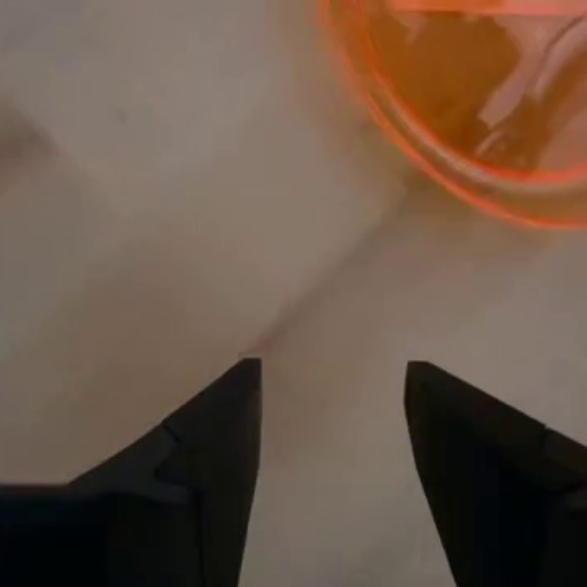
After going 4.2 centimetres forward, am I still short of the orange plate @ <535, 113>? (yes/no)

Yes.

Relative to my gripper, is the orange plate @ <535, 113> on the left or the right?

Easy: right.

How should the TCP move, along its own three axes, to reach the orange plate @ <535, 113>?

Move the gripper 6.9 centimetres to the right, 5.4 centimetres up and 8.8 centimetres forward.

